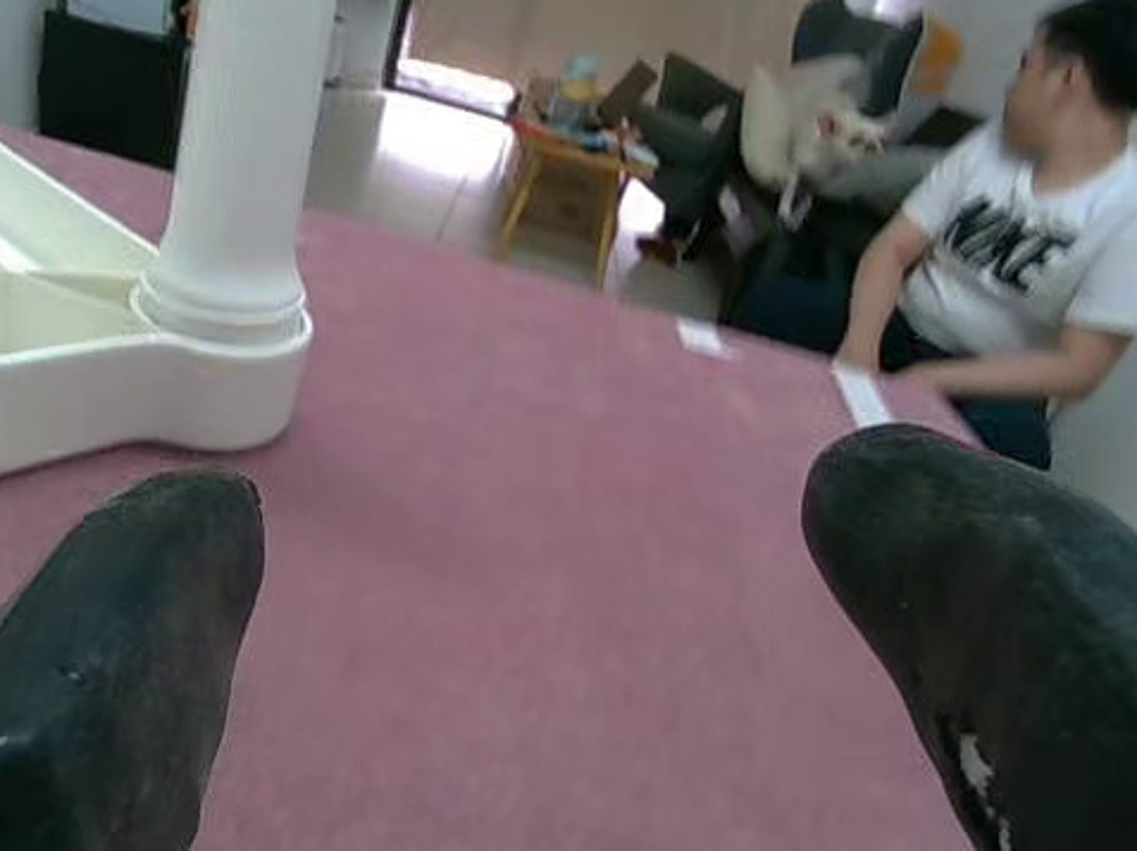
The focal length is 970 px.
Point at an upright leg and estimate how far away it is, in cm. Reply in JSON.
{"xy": [256, 101], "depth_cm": 29.3}
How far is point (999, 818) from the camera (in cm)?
7.2
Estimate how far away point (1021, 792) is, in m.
0.069
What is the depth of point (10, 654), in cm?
6.2
